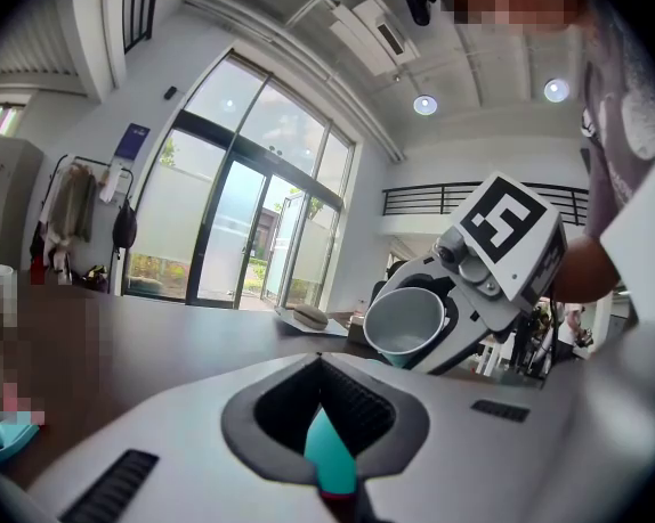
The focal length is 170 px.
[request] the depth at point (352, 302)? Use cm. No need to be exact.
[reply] Approximately 408 cm
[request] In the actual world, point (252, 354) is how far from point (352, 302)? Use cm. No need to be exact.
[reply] Approximately 391 cm
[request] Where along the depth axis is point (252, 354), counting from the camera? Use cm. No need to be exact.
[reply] Approximately 32 cm
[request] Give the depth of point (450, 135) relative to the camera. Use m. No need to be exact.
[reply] Approximately 3.38 m
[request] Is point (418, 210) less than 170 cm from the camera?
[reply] No
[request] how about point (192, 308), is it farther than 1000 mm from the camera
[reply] No
